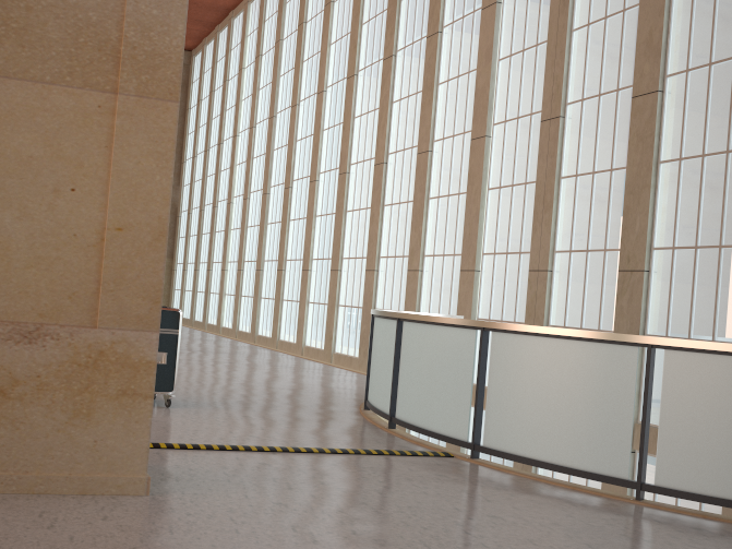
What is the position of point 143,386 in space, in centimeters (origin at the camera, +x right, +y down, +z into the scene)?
(-198, 100, 847)

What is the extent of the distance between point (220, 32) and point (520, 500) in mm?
49624

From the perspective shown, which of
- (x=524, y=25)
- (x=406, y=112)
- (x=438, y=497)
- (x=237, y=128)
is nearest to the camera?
(x=438, y=497)

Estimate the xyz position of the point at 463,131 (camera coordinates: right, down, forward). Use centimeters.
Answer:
(266, -393, 2679)

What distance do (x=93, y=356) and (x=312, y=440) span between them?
4.96 meters

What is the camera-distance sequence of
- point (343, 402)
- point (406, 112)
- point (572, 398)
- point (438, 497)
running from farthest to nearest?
point (406, 112)
point (343, 402)
point (572, 398)
point (438, 497)

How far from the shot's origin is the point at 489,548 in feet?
25.5

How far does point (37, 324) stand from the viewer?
8155 mm

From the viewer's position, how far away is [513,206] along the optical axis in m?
24.0

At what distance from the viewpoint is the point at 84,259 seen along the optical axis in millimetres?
8307

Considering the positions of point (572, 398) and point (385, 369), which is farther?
point (385, 369)

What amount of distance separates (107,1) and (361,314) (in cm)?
2436

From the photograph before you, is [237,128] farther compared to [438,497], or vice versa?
[237,128]

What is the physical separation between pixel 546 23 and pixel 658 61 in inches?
187

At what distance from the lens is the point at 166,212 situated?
855 centimetres

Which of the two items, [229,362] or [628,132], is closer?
[628,132]

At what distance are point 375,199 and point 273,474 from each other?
72.7 feet

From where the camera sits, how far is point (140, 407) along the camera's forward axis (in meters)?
8.47

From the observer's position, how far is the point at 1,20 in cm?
804

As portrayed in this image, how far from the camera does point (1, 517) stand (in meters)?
7.21

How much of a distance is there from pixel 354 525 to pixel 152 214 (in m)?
3.22

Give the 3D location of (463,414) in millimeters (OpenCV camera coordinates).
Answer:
(1249, 1806, 12568)

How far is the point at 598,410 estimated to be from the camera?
10872 mm
